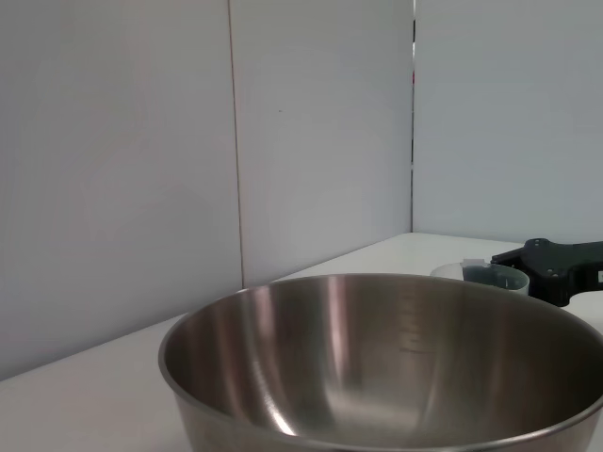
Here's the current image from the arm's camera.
Can you tell how far pixel (505, 418) is from the camera?
34 cm.
Range to pixel (42, 29)?
46 cm.
Depth estimate for pixel (420, 86), please.
92 cm.
